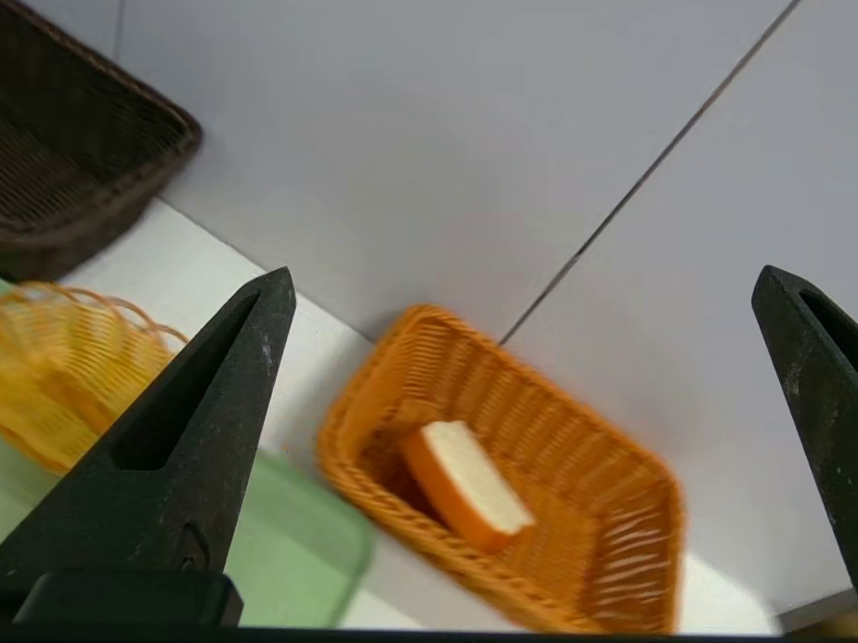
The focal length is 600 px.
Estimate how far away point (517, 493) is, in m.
0.542
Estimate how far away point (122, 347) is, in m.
0.417
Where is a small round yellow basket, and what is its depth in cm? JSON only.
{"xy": [58, 353], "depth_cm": 40.9}
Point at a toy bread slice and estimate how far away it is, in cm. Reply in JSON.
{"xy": [484, 511], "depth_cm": 39.9}
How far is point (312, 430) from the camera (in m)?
0.494
